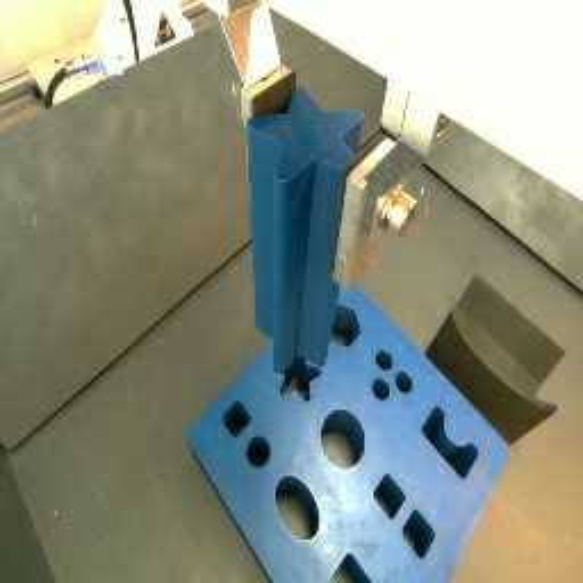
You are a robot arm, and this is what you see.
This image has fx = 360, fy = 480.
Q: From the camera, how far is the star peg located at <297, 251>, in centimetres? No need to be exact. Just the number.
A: 13
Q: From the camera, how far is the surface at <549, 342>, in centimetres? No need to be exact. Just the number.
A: 43
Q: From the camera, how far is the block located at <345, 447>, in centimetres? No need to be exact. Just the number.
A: 40
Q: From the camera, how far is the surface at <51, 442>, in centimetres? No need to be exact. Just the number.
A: 38
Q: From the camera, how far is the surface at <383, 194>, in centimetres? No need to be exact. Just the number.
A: 11
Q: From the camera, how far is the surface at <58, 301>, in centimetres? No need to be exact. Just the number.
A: 37
